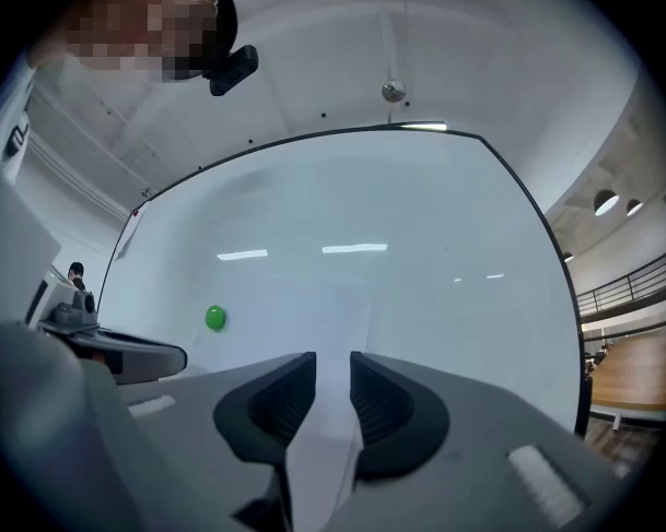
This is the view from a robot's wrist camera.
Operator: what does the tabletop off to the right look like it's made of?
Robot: wood, by the look of it
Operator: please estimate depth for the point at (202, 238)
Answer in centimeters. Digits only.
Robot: 23
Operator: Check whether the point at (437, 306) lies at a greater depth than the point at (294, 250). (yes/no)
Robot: no
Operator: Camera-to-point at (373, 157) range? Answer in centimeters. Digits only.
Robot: 26
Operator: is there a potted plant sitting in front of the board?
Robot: no, there isn't
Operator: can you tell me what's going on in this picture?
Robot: a gripper with dark fingertips is facing a big whiteboard with a sheet of paper and a round green magnet on it, in a room with a high white ceiling.
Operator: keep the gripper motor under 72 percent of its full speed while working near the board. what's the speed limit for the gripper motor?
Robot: 72 percent of full speed
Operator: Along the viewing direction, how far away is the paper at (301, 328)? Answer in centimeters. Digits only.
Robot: 16
